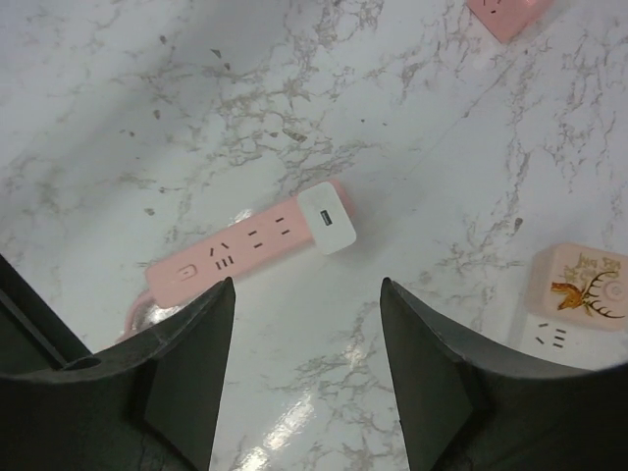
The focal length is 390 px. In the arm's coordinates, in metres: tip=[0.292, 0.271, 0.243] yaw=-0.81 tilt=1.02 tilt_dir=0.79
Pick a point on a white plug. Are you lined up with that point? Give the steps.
White plug: at (327, 218)
Where the gripper would land if lowered vertically: (319, 293)
Gap right in the picture ~ 0.009 m
Gap up in the picture ~ 0.058 m
Picture right, in the arm's axes = (cos(yaw), sin(yaw)) = (cos(-0.81), sin(-0.81)) = (0.689, -0.724)
Picture up, in the arm's axes = (-sin(yaw), cos(yaw)) = (0.724, 0.689)
Move = gap right * picture right + gap up * picture up = 0.009 * (0.689, -0.724) + 0.058 * (0.724, 0.689) = (0.048, 0.033) m
Goal = tip + move = (0.292, 0.271) + (0.048, 0.033) = (0.340, 0.304) m
Length of the move = sqrt(0.048**2 + 0.033**2) = 0.058 m
Lined up (within 0.02 m)? 0.058 >= 0.02, so no
